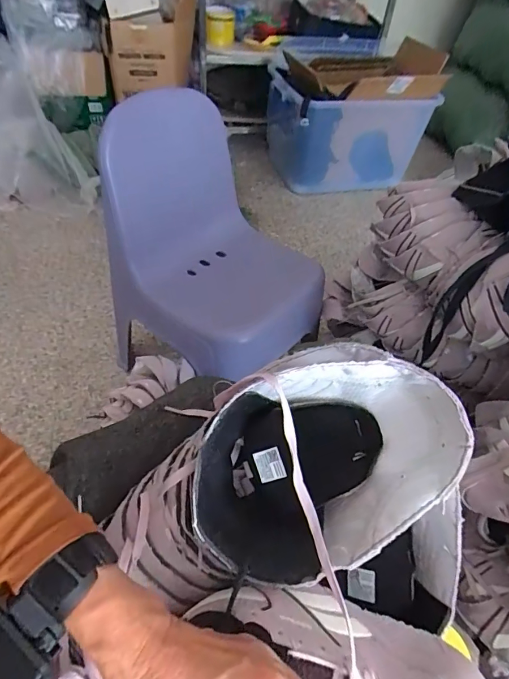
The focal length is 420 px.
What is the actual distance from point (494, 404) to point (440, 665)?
399 millimetres

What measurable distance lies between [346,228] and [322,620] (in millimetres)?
1322

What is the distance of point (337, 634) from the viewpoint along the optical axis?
1.027 feet

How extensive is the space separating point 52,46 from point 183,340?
123.7 centimetres

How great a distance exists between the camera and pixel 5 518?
26.0cm

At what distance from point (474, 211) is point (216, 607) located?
65.1cm

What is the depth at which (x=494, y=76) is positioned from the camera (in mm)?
1570

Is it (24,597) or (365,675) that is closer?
(24,597)

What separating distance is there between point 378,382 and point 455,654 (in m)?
0.212

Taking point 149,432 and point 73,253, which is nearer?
point 149,432

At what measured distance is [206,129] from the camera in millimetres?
783

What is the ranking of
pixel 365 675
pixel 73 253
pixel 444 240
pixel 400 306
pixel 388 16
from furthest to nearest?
1. pixel 388 16
2. pixel 73 253
3. pixel 400 306
4. pixel 444 240
5. pixel 365 675

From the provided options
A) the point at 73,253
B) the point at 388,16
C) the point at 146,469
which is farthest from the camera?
the point at 388,16

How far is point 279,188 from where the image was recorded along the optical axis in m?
1.636

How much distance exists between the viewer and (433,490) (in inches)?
10.43

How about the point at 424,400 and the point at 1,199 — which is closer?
the point at 424,400

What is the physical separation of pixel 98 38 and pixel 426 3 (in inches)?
43.73

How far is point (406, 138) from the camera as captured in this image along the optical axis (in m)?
1.481

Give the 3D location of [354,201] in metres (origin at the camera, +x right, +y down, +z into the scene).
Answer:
(0.378, -0.518, 1.565)

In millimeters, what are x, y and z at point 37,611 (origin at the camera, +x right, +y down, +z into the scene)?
(-133, 167, 255)

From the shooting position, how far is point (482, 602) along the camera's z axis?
56.2cm

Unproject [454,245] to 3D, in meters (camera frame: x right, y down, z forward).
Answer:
(0.301, -0.141, 0.626)

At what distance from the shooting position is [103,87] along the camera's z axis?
4.880 ft
